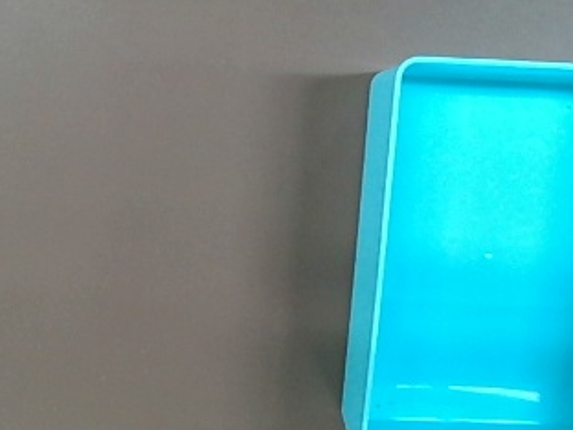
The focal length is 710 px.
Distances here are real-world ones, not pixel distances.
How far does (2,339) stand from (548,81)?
0.496 metres

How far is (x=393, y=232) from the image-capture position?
612 mm

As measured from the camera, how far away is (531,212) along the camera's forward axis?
0.625 m

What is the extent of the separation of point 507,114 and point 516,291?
15.0cm

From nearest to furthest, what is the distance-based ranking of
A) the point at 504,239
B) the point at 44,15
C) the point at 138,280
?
1. the point at 44,15
2. the point at 138,280
3. the point at 504,239

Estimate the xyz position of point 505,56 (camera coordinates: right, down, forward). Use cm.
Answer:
(17.4, -12.8, 59.7)

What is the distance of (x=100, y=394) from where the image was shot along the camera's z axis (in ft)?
1.976

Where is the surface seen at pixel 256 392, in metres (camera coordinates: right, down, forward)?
(-0.028, 0.154, 0.622)

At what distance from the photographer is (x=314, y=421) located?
635 millimetres

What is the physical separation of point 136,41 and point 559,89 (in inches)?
13.55

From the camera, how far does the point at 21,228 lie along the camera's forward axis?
566 mm

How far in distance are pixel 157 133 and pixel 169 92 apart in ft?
0.112

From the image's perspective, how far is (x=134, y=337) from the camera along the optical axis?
0.597 m

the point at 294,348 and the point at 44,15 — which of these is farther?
the point at 294,348

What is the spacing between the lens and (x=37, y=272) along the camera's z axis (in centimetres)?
57.5

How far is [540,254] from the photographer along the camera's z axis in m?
0.633

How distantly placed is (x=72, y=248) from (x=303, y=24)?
26.2 centimetres

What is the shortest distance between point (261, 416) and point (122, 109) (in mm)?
291

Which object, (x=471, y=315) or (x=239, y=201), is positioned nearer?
(x=239, y=201)

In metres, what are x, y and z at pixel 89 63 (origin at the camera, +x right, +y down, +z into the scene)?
(-0.158, -0.121, 0.550)

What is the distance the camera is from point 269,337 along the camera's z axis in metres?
0.614

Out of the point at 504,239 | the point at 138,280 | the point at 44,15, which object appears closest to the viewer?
the point at 44,15

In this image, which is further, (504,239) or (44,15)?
(504,239)
